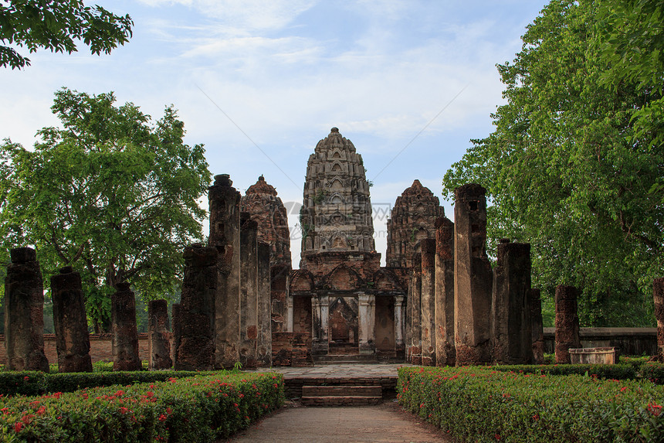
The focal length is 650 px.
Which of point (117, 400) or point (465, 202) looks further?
point (465, 202)

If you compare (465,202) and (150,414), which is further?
(465,202)

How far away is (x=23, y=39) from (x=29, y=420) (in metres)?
6.64

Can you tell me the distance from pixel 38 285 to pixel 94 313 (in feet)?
49.9

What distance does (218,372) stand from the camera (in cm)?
1183

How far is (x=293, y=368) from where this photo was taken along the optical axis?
20672mm

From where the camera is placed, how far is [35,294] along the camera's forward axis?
13492 mm

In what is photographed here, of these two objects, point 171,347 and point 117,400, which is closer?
point 117,400

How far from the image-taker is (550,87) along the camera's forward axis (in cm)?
2019

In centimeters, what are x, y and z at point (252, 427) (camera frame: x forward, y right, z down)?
(970, -117, 305)

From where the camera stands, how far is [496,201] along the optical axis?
23828mm

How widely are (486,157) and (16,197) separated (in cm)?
1856

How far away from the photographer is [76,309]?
45.4ft

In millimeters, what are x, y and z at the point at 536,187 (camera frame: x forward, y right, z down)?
(20656, 6452, -1073)

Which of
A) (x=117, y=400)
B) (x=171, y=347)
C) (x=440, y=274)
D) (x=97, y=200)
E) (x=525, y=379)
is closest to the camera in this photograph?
(x=117, y=400)

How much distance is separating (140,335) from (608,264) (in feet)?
59.1

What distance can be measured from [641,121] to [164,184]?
22799 millimetres

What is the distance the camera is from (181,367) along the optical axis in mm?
11766

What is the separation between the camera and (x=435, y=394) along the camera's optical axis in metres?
9.62

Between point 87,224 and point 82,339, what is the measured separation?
1401 cm

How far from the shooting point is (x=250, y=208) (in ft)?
149

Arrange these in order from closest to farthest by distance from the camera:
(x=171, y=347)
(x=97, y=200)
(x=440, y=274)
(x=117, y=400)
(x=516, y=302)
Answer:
1. (x=117, y=400)
2. (x=516, y=302)
3. (x=440, y=274)
4. (x=171, y=347)
5. (x=97, y=200)

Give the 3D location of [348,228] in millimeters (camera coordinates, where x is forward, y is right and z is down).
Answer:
(45500, 1155, 484)
